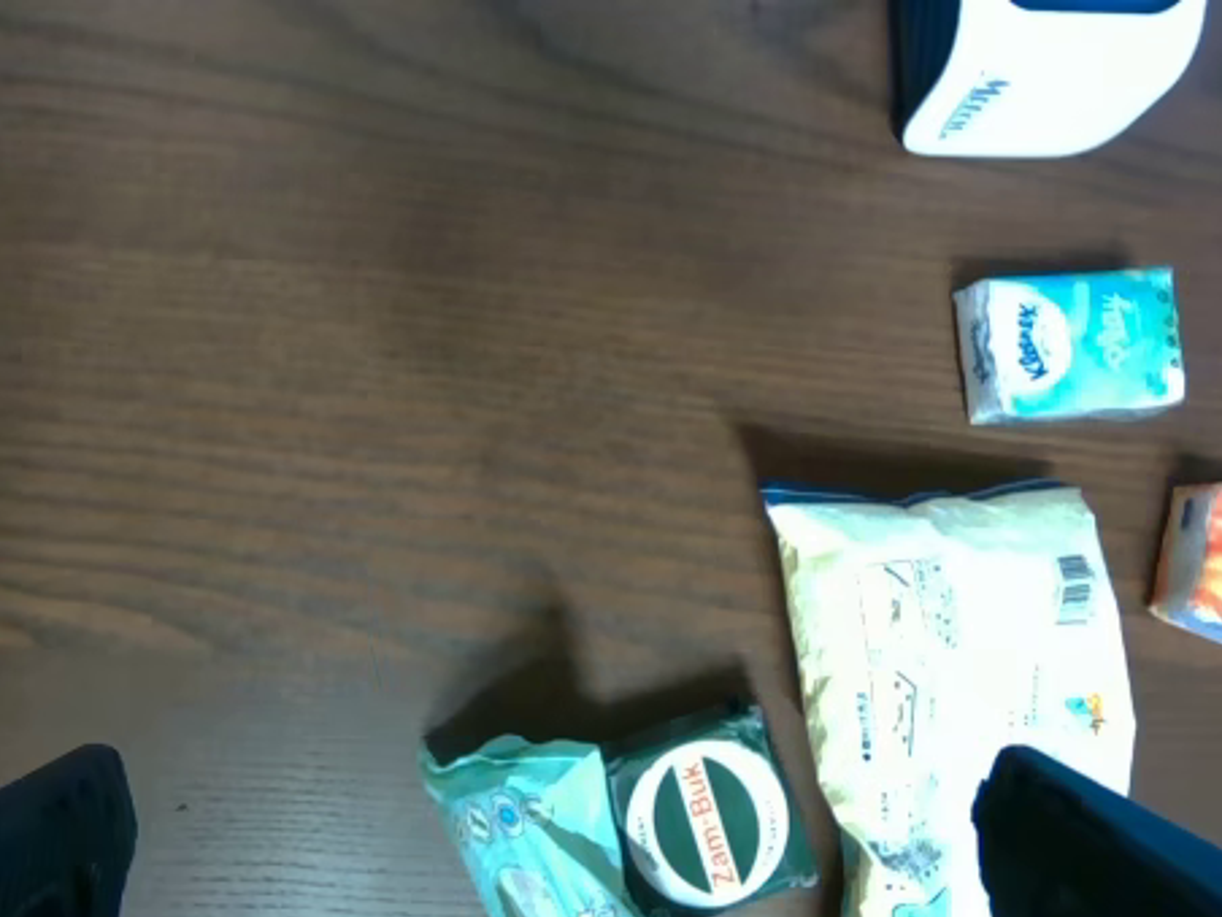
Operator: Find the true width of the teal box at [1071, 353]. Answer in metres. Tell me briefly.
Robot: Around 0.052 m across.
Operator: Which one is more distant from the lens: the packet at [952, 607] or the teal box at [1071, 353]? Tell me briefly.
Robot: The teal box sits farther back.
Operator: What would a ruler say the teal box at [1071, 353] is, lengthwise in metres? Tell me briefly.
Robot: 0.076 m or so.
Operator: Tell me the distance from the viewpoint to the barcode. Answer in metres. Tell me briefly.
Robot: Depth: 0.294 m.
